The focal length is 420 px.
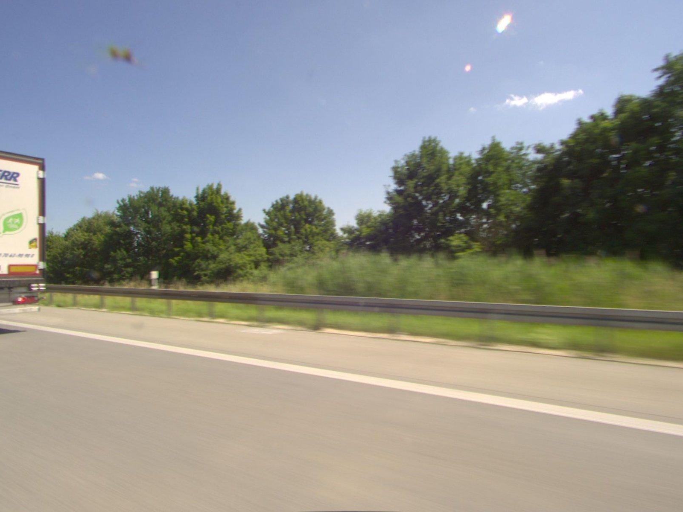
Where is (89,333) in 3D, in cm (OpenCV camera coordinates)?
(-568, 169, 948)

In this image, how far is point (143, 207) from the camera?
5025 cm

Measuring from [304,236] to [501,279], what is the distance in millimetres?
29453

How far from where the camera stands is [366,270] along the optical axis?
46.2 feet

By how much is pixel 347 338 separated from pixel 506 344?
3217 millimetres

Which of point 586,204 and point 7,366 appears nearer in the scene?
point 7,366

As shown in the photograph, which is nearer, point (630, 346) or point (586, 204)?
point (630, 346)

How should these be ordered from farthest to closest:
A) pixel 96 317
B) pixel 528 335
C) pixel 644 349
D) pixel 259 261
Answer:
1. pixel 259 261
2. pixel 96 317
3. pixel 528 335
4. pixel 644 349

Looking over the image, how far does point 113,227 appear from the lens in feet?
153

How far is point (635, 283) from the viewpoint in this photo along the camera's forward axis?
34.7 ft

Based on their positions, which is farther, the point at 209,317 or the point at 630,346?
the point at 209,317

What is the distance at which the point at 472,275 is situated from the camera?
499 inches

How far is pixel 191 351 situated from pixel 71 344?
8.98 feet

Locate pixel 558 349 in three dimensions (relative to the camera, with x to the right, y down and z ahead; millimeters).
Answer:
(4071, 1692, 7764)

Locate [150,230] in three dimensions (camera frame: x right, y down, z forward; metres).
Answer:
(-20.82, -2.71, 46.02)

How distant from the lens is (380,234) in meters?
39.2

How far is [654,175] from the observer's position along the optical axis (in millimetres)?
22868

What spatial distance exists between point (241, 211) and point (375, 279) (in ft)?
120

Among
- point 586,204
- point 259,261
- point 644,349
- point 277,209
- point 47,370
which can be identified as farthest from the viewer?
point 277,209

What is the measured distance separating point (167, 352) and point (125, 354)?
66 centimetres

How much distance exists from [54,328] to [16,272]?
1.93m

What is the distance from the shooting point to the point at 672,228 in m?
25.4

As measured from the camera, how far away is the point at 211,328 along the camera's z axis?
10319 millimetres
